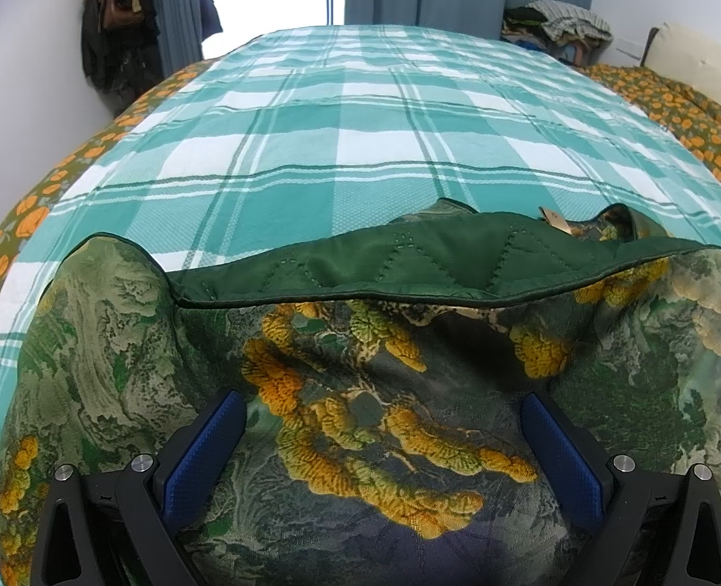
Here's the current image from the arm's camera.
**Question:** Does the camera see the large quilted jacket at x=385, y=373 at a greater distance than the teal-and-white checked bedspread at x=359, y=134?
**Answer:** no

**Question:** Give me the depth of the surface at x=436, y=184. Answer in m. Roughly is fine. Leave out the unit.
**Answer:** 0.24

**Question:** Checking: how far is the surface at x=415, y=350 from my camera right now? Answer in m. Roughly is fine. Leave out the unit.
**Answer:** 0.11

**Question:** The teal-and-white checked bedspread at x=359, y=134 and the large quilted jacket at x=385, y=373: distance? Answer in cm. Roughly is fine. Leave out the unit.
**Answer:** 25

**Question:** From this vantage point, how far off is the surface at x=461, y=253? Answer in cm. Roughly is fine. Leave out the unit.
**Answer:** 12

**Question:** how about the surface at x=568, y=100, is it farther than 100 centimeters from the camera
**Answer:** no

